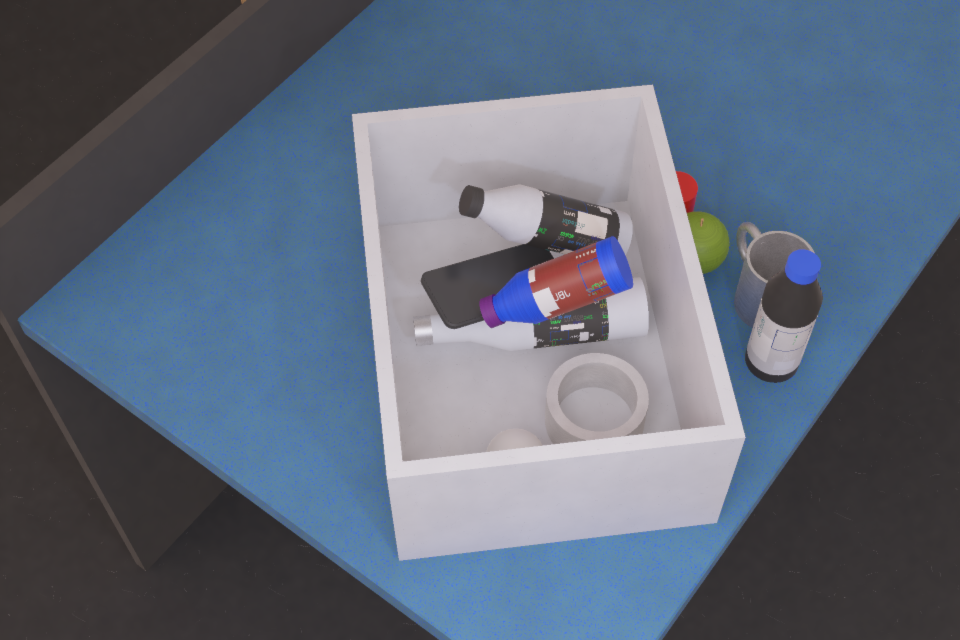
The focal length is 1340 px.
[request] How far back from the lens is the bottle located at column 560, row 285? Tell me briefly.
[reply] That's 1.22 m.
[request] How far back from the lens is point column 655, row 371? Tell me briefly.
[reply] That's 1.35 m.
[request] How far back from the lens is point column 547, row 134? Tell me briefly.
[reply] That's 1.36 m.
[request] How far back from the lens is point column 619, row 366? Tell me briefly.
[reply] That's 1.30 m.
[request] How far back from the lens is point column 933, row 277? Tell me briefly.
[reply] That's 2.21 m.
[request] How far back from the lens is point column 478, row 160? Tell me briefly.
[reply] That's 1.38 m.
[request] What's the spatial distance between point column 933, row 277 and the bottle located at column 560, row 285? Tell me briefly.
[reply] It's about 1.19 m.
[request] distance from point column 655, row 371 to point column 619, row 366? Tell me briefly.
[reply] My estimate is 0.07 m.
